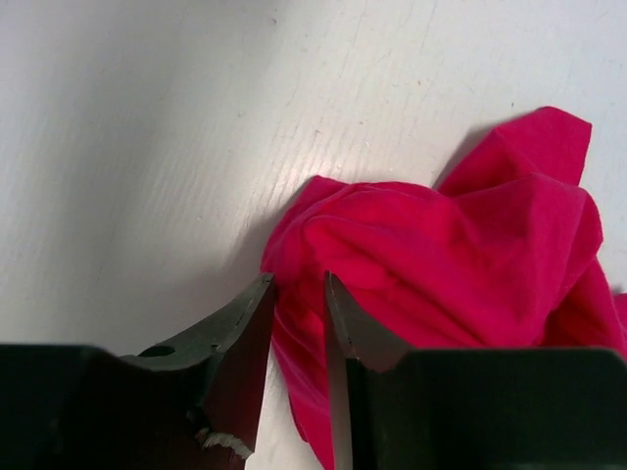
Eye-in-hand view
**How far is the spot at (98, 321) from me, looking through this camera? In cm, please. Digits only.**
19.0

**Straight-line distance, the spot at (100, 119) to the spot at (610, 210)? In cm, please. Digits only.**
33.6

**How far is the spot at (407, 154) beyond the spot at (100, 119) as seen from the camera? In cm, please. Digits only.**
4.5

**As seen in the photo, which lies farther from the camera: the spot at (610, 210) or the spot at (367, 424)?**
spot at (610, 210)

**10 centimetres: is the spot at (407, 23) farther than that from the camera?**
Yes

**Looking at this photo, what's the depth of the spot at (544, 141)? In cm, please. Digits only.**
24.1

